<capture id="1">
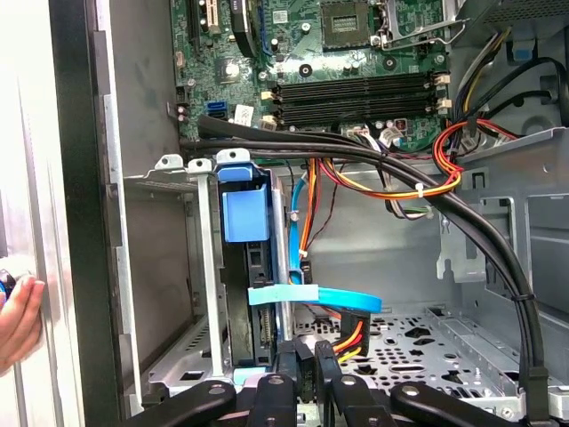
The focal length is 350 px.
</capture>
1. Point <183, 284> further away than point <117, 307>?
yep
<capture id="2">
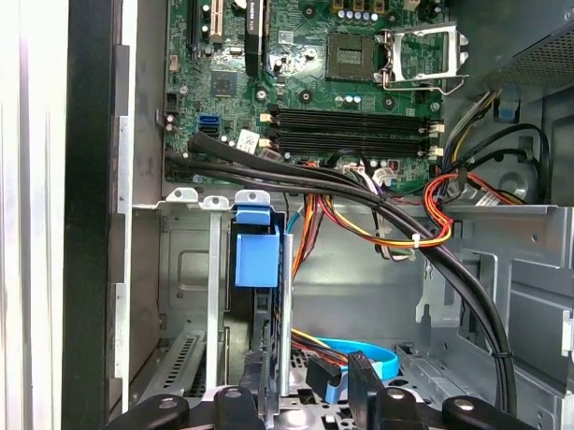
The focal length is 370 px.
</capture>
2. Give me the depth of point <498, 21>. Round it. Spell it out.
twenty-seven centimetres
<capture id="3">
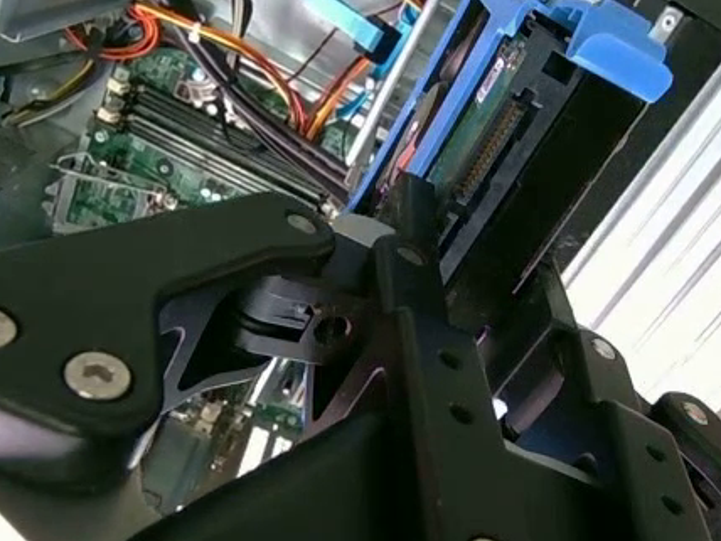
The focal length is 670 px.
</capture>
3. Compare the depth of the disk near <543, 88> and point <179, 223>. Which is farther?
the disk near <543, 88>
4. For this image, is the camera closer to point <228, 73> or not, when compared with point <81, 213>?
yep
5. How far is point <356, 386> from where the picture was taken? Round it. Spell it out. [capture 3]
ten centimetres
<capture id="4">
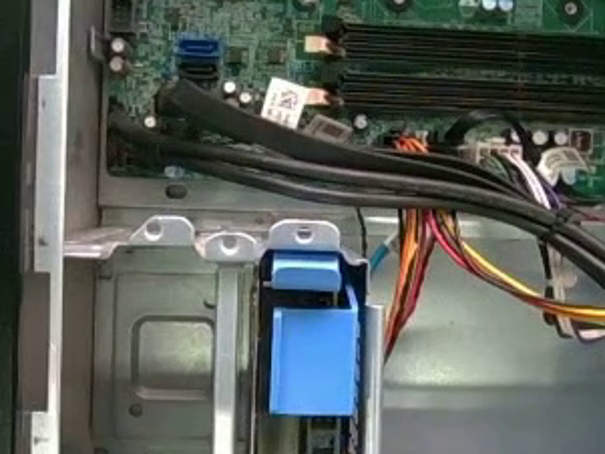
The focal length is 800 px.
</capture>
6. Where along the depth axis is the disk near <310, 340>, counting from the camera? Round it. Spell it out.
nineteen centimetres
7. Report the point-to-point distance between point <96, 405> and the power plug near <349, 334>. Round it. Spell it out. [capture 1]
thirteen centimetres
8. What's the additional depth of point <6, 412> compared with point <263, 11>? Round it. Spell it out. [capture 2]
seven centimetres
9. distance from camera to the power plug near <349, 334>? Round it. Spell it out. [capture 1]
nineteen centimetres
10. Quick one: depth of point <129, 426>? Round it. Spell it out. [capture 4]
thirty-five centimetres
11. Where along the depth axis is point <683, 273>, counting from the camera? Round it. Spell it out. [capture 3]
forty-seven centimetres
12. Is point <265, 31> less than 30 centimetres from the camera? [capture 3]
nope
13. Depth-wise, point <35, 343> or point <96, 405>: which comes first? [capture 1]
point <96, 405>
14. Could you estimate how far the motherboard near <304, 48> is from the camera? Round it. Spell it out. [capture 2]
thirty-two centimetres
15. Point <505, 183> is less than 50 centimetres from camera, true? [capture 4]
yep
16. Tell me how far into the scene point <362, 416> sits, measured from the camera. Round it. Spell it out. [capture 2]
twelve centimetres
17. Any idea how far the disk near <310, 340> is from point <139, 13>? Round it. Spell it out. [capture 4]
nineteen centimetres
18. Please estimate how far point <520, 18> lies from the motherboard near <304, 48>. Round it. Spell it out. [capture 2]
sixteen centimetres
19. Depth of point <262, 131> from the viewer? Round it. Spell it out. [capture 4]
twenty-six centimetres
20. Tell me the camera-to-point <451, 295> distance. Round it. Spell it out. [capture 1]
thirty-three centimetres
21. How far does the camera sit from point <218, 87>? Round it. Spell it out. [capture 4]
thirty-three centimetres
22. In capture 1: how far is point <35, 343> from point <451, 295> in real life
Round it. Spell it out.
forty-one centimetres
